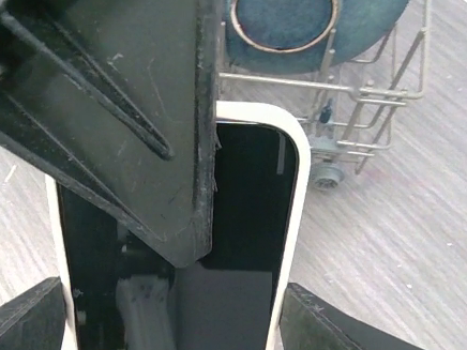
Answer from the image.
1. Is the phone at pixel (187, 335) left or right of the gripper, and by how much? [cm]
Right by 0.6 cm.
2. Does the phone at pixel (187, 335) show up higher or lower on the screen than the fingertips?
Lower.
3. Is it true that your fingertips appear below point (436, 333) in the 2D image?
No.
